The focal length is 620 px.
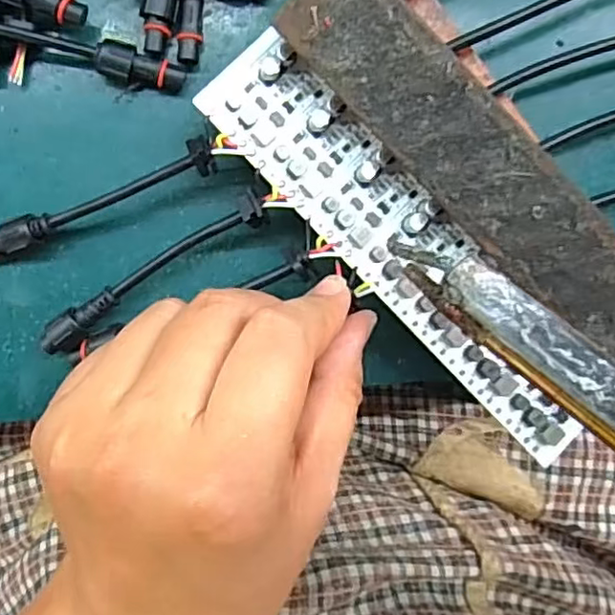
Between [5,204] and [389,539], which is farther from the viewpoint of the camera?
[389,539]

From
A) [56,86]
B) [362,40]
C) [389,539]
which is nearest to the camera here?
[362,40]

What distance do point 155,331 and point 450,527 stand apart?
0.186 m

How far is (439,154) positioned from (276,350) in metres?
0.086

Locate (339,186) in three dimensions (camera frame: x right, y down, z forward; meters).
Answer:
(0.010, -0.042, 0.213)

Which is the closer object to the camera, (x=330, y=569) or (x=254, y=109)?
(x=254, y=109)

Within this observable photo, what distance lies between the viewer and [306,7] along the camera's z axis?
18.4 cm

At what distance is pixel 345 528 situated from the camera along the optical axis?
0.289 m

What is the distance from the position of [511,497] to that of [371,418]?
7.5 centimetres

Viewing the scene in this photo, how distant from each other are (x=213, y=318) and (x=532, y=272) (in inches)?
4.10

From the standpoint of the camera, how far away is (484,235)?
20.4 cm

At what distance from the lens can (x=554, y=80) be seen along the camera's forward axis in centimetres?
24.7

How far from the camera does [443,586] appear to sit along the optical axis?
28.3cm

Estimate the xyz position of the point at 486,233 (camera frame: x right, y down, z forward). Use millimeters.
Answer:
(55, -24, 203)

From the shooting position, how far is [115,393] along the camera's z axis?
0.157m

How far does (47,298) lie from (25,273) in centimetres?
1.3

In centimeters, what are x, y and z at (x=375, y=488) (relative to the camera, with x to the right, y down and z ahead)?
(3.1, 8.8, 31.7)

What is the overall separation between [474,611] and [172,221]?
206 millimetres

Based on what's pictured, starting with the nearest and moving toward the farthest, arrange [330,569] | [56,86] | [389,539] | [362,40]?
[362,40] → [56,86] → [330,569] → [389,539]

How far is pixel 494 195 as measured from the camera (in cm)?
19.8

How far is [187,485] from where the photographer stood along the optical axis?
139mm

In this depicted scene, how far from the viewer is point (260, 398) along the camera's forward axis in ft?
0.489

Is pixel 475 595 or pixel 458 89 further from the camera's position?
pixel 475 595
